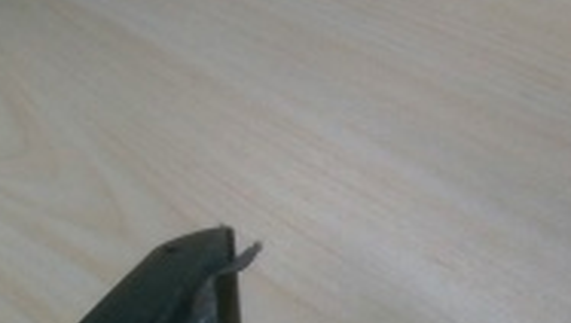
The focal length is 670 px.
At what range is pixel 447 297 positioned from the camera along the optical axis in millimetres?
133

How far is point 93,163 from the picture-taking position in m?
0.19

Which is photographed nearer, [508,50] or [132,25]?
[508,50]

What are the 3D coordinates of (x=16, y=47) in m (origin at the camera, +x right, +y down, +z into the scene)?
(-0.081, -0.035, 0.226)

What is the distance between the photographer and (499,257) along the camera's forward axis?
0.440ft

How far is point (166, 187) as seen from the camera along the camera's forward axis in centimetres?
17.4

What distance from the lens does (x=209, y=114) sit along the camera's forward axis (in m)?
0.18

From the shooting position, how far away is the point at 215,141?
17.8 cm

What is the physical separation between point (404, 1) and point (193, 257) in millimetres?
120

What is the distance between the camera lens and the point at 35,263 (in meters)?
0.17

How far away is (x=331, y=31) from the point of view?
187 mm

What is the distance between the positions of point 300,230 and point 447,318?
0.134 ft

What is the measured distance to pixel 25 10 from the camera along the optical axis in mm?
236

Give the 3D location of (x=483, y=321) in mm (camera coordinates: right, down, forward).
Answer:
(40, 32, 128)

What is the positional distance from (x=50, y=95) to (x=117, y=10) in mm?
35

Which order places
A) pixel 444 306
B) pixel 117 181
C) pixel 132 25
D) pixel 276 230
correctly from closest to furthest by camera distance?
pixel 444 306
pixel 276 230
pixel 117 181
pixel 132 25

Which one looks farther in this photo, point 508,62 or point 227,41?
point 227,41

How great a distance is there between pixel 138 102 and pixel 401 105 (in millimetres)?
75

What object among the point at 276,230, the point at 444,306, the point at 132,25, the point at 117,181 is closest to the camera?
the point at 444,306

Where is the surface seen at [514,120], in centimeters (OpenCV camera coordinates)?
(5.4, -1.0, 15.2)

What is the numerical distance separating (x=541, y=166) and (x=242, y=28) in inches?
3.81

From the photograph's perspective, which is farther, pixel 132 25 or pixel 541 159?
pixel 132 25

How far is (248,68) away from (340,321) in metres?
0.08
